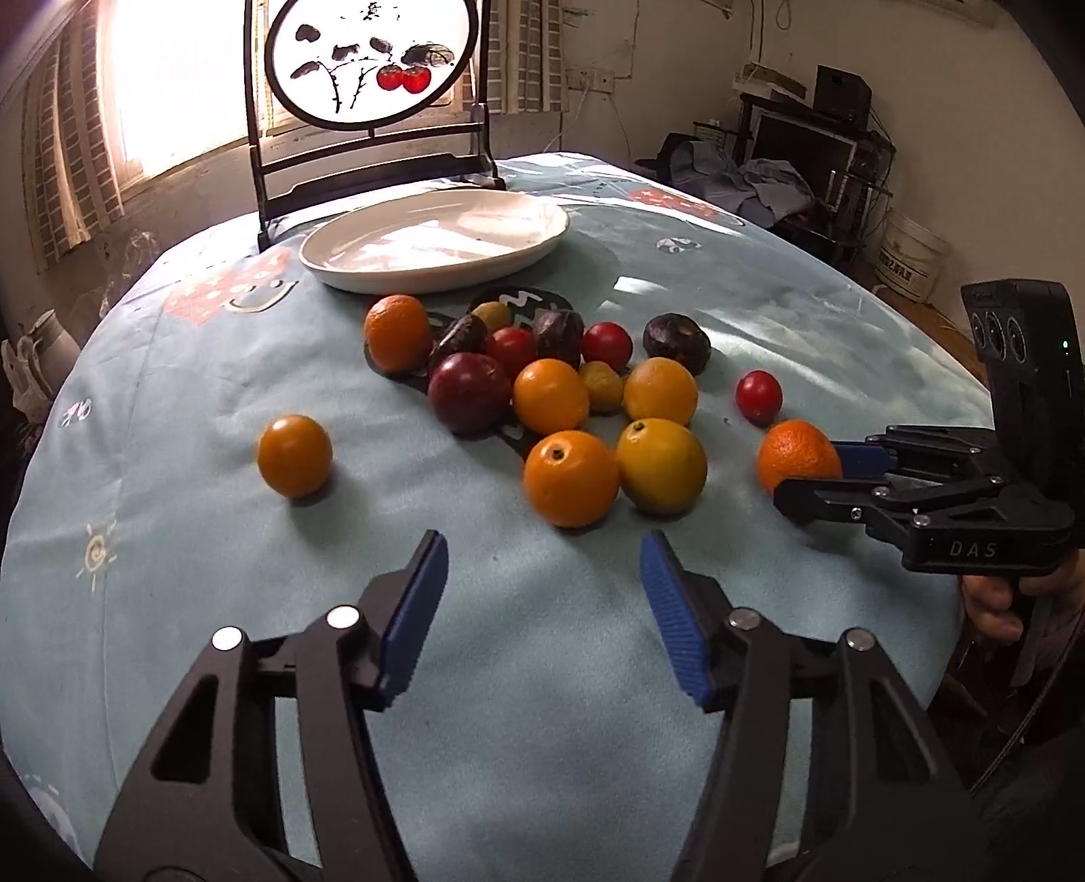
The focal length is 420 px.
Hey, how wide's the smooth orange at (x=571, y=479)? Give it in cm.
3.8 centimeters

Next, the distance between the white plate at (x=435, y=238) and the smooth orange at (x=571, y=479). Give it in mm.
336 millimeters

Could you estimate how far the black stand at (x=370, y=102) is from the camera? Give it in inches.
16.1 inches

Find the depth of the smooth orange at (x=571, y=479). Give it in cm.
15.0 centimeters

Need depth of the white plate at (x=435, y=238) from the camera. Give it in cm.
38.1 centimeters

